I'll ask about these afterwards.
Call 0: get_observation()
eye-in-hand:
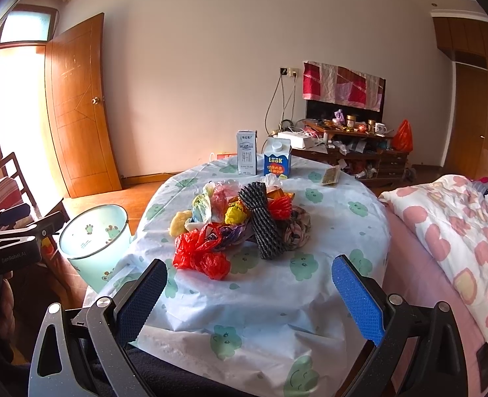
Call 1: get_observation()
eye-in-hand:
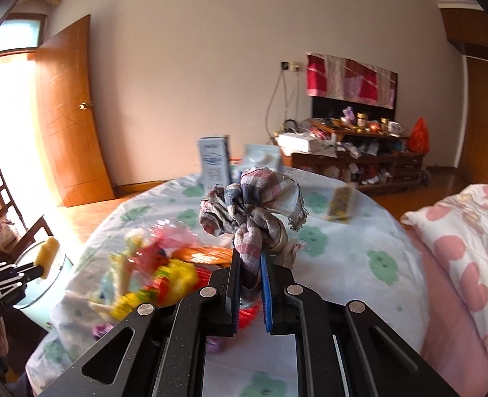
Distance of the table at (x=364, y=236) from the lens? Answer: 28 cm
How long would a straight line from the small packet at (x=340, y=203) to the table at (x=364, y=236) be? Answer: 9 cm
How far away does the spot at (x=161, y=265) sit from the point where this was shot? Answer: 23 cm
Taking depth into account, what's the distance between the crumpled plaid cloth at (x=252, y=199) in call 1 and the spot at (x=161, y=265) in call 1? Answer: 16 cm
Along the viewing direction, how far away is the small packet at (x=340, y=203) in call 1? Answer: 35 cm
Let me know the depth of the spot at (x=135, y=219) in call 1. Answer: 37 cm
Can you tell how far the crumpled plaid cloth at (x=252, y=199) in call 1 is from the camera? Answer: 14 cm
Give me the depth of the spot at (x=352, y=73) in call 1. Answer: 129 cm
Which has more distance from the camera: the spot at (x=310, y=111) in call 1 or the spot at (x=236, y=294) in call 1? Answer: the spot at (x=310, y=111) in call 1
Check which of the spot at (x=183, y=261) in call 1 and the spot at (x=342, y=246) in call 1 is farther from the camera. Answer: the spot at (x=342, y=246) in call 1
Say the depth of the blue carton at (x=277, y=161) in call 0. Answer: 58 cm
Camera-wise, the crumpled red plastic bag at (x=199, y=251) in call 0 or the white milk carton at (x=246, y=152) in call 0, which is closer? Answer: the crumpled red plastic bag
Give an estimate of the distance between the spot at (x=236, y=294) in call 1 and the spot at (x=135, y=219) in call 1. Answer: 36 cm
